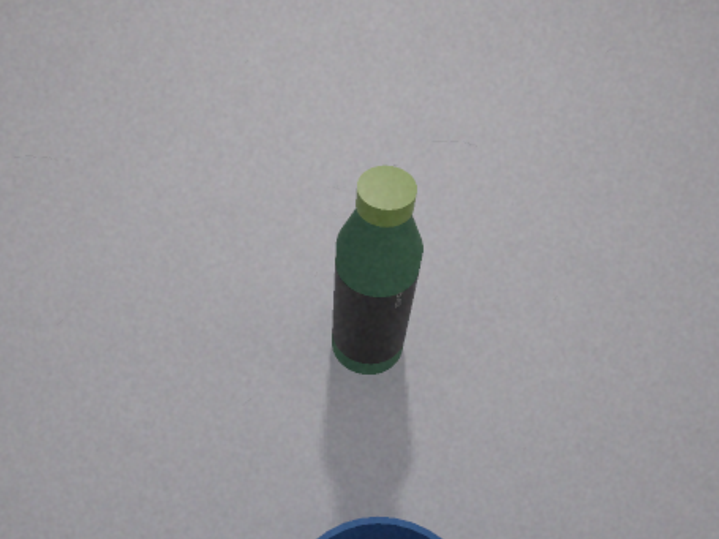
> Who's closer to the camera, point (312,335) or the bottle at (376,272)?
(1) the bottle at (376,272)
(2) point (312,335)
(1) the bottle at (376,272)
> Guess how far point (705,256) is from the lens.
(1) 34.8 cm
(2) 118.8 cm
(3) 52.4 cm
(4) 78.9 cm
(3) 52.4 cm
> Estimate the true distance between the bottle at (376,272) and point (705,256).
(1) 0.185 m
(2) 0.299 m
(2) 0.299 m
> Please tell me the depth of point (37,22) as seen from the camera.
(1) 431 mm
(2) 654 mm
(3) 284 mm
(2) 654 mm
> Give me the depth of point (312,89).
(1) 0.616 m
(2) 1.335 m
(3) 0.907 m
(1) 0.616 m
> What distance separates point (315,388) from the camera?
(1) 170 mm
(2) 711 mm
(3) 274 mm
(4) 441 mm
(4) 441 mm
